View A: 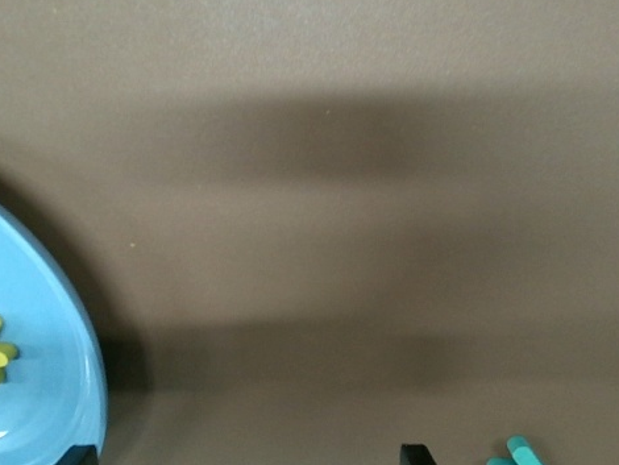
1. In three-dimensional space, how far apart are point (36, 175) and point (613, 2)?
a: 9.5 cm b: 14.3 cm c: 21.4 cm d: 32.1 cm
c
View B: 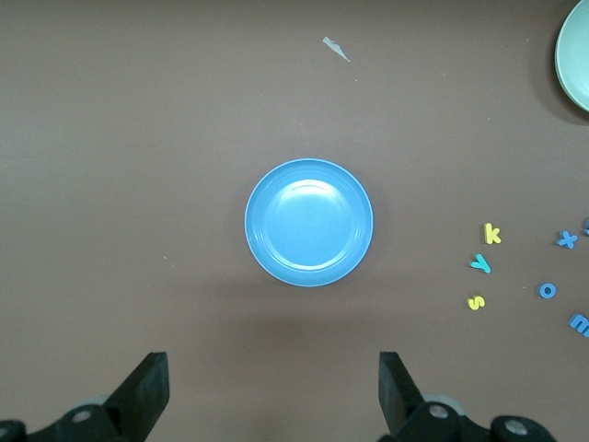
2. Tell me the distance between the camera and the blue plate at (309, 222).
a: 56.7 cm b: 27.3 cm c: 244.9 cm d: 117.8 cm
a
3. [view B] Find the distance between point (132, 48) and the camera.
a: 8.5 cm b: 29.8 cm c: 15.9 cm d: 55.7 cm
d
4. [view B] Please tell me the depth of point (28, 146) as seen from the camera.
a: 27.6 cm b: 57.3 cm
b
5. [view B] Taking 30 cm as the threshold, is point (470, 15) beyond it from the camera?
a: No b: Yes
b
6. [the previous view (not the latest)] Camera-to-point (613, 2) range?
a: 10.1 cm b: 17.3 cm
b
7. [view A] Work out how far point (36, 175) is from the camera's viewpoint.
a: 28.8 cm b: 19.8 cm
b
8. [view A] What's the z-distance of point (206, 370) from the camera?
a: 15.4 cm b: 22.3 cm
b
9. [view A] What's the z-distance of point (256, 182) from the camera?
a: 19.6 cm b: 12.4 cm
a
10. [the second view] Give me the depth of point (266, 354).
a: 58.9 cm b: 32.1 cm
a
